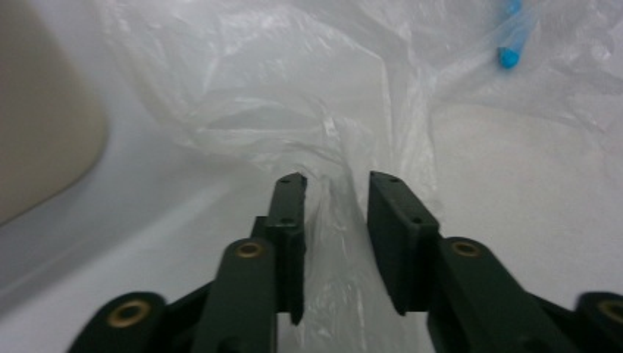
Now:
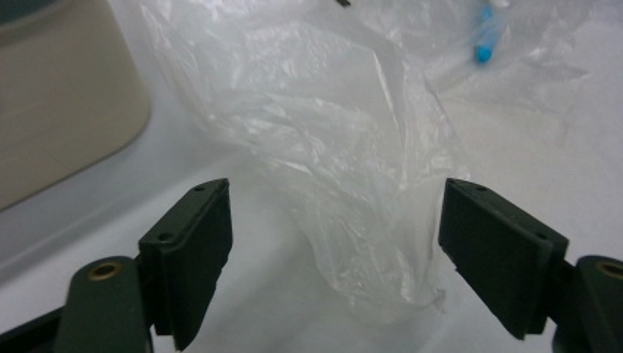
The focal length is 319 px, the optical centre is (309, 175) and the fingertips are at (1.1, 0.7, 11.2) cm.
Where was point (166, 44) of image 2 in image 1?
[122, 27]
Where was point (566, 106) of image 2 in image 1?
[604, 121]
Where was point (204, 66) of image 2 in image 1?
[173, 58]
